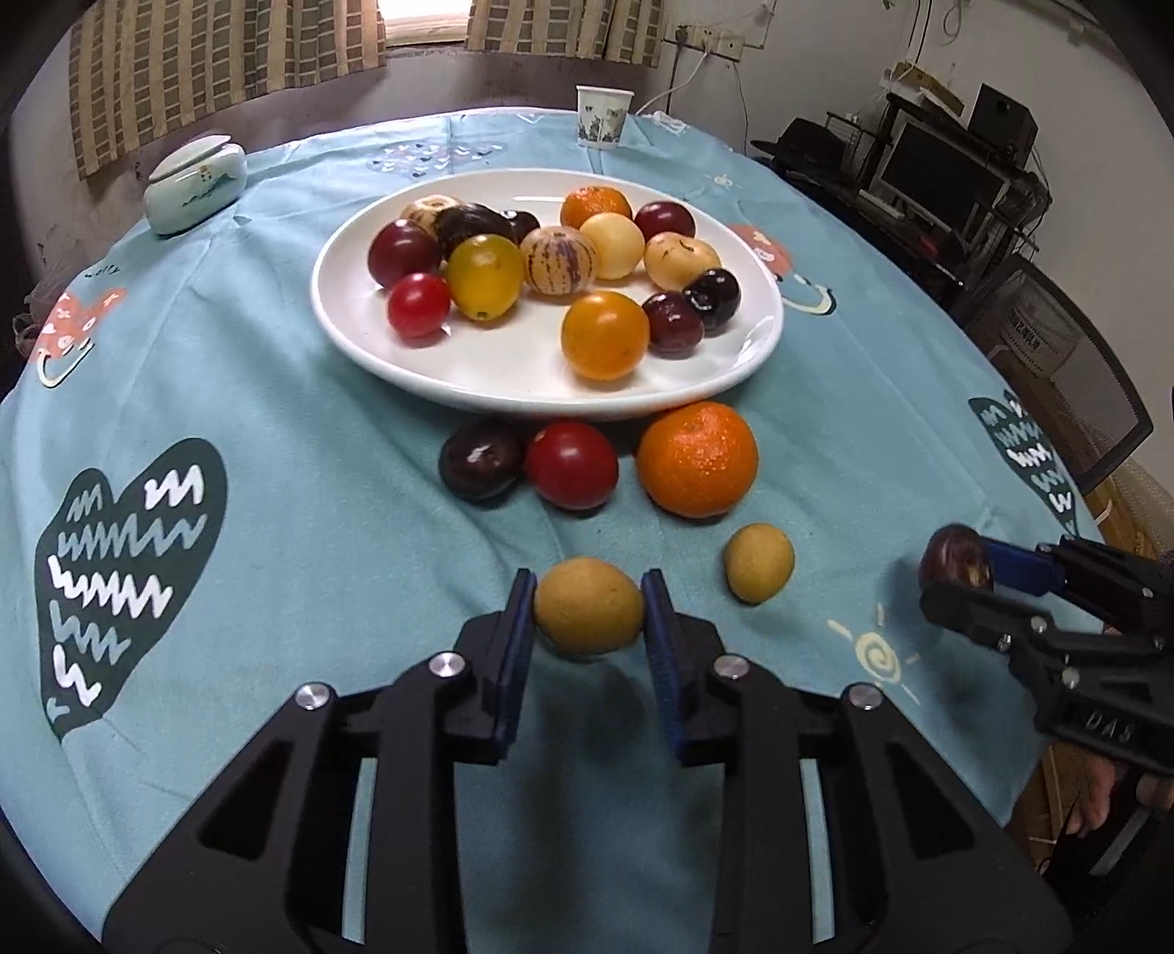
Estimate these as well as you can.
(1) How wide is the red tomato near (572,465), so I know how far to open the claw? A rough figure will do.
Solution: It's about 32 mm across.
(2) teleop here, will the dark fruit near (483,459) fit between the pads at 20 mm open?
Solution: no
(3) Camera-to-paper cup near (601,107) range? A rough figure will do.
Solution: Somewhere near 421 mm.
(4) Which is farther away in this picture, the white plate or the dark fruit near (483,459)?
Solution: The white plate, by depth.
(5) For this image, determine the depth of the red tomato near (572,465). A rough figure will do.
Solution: The depth is 147 mm.
